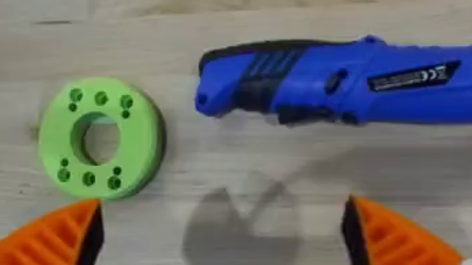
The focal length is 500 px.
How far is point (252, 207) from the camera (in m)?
0.347
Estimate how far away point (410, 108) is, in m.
0.274
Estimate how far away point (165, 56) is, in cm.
36.3
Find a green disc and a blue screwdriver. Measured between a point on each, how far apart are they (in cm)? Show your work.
Green disc: at (97, 98), depth ≈ 35.4 cm
Blue screwdriver: at (362, 82), depth ≈ 27.8 cm
Offset in the image plane ≈ 16.6 cm
Depth offset = 35.4 - 27.8 = 7.6 cm
Straight-line distance = sqrt(offset in the image plane^2 + depth offset^2) = sqrt(16.6^2 + 7.6^2) = 18.3 cm
